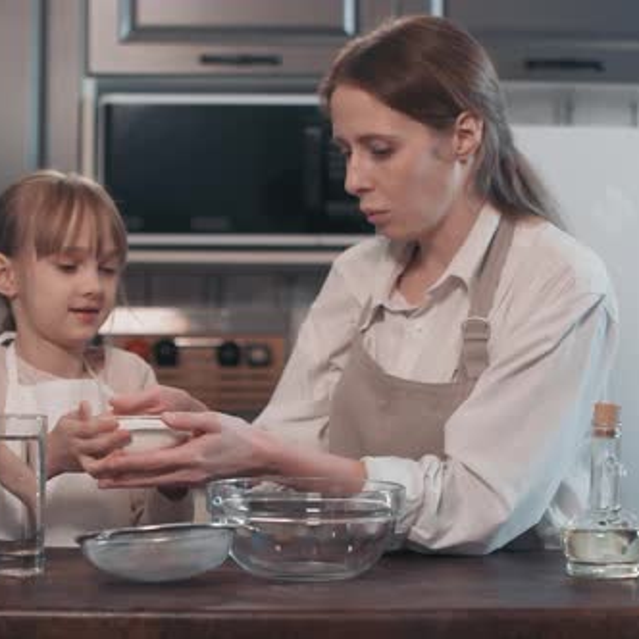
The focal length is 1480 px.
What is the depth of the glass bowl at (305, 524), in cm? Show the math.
Edge pixels: (209, 513), (398, 519)
Real span ~ 16.6 cm
Apparent span = sqrt((398 - 209)**2 + (519 - 513)**2) = 189 px
Depth = focal length * real span / apparent span = 1480 * 16.6 / 189 = 130.0 cm
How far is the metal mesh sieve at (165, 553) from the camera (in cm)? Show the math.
Edge pixels: (80, 550), (232, 538)
Real span ~ 12.9 cm
Apparent span = sqrt((232 - 80)**2 + (550 - 538)**2) = 152 px
Depth = focal length * real span / apparent span = 1480 * 12.9 / 152 = 125.6 cm
